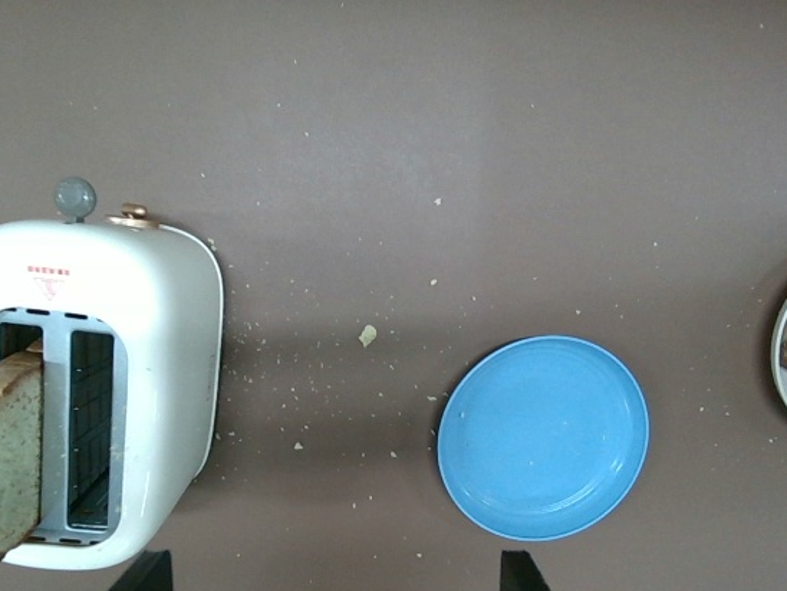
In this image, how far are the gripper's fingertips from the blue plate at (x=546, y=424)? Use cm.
40.5 cm from the fingertips.

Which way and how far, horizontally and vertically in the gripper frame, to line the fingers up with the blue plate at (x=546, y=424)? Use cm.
The gripper should go 17.4 cm to the right and 3.9 cm down.

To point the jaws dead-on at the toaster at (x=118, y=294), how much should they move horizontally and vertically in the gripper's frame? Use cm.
The in-plane displacement from the gripper axis to the toaster at (x=118, y=294) amounts to 13.9 cm to the left and 8.2 cm up.

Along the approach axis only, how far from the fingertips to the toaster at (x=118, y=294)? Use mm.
That'd be 167 mm.

